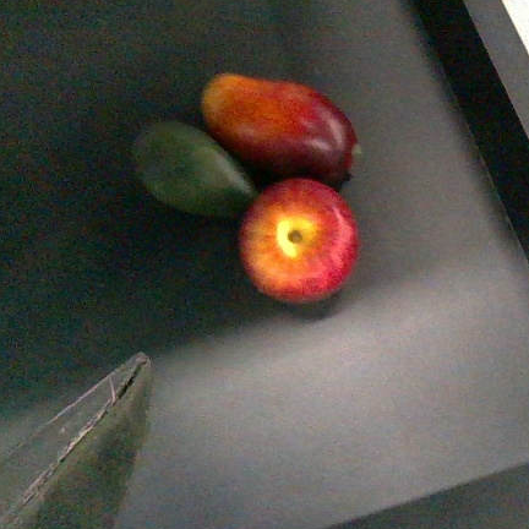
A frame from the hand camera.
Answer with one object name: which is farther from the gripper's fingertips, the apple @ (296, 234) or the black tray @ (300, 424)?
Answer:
black tray
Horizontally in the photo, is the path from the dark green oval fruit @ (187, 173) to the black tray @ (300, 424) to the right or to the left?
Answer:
right
